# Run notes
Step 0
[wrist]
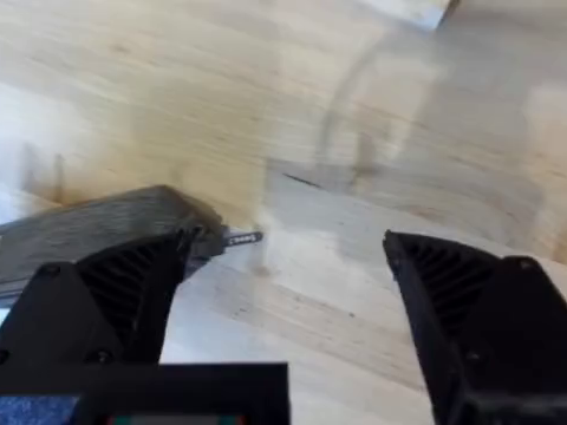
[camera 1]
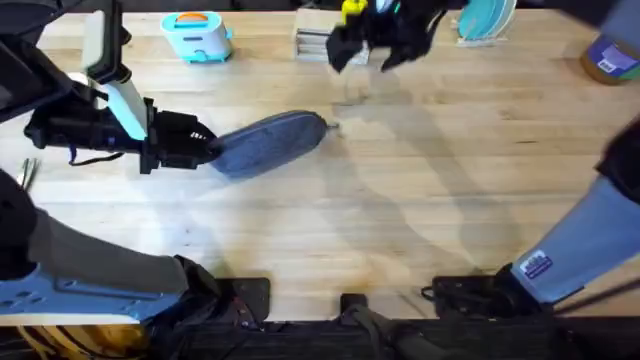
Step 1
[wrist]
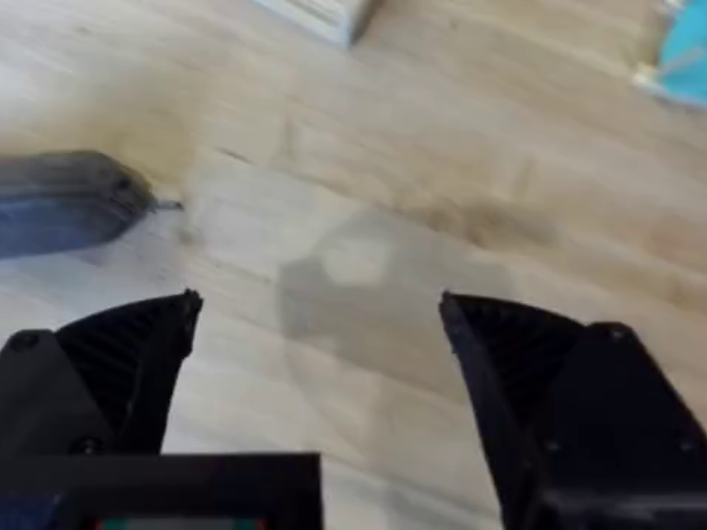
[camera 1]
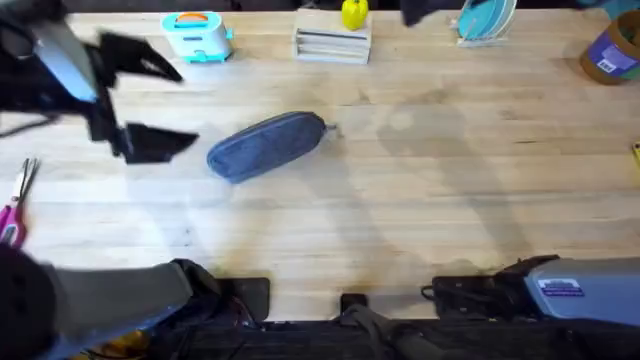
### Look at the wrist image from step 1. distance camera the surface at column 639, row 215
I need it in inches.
Approx. 19.2 inches.

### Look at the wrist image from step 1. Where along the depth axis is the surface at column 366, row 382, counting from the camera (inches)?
Approx. 19.0 inches.

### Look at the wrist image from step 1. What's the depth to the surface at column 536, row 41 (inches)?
Approx. 18.6 inches.

